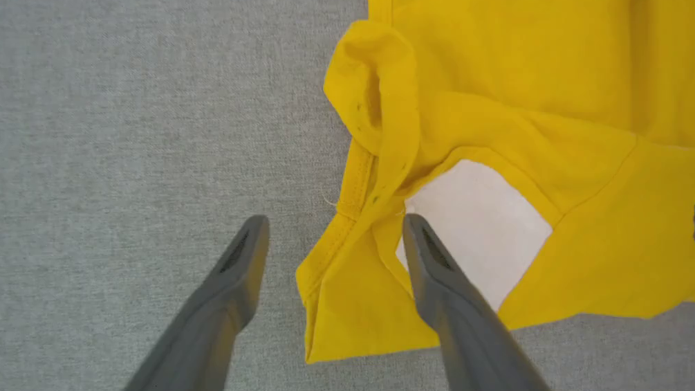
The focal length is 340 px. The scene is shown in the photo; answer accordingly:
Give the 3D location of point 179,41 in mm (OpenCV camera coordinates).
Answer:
(-79, -72, 156)

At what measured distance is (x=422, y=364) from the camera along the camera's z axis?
16.0 cm

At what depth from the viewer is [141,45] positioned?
155mm

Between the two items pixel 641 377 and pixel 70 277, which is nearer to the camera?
pixel 70 277

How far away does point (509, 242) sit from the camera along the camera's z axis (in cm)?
14.6

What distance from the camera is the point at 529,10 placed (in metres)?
0.169

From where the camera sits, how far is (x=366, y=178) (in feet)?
0.487

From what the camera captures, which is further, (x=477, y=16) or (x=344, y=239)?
(x=477, y=16)

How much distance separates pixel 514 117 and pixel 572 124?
0.028 m

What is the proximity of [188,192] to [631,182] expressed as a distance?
0.196 metres

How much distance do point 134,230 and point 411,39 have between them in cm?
15.2

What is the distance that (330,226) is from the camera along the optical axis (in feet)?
0.472

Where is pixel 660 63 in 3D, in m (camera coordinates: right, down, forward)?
(0.166, -0.070, 0.170)

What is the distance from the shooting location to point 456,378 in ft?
0.217

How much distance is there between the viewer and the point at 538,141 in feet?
0.461

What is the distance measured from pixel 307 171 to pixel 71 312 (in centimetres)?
11.6

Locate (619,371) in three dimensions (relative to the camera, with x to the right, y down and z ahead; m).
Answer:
(0.140, 0.091, 0.174)

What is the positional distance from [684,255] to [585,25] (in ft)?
0.412

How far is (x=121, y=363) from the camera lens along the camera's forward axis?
146 millimetres

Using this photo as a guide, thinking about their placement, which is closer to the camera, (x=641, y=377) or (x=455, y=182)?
(x=455, y=182)

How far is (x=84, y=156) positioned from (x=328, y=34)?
0.124m
